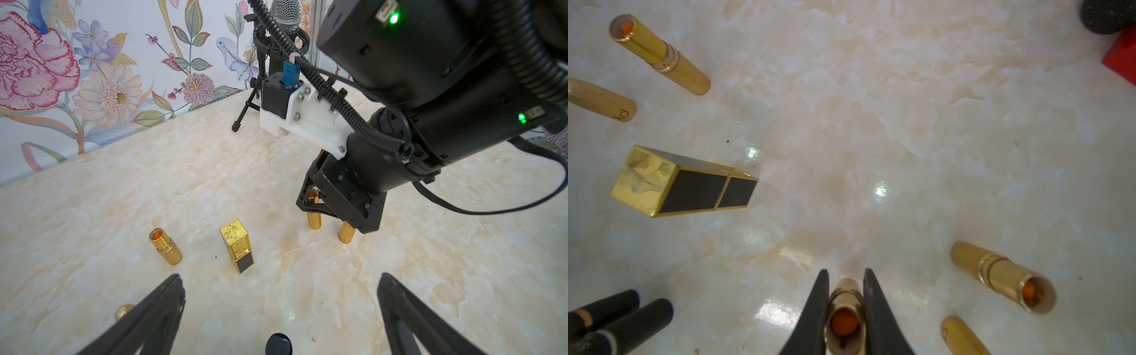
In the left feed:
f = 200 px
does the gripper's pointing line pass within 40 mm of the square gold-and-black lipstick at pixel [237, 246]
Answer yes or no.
no
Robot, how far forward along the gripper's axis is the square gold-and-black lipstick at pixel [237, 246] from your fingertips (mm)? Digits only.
96
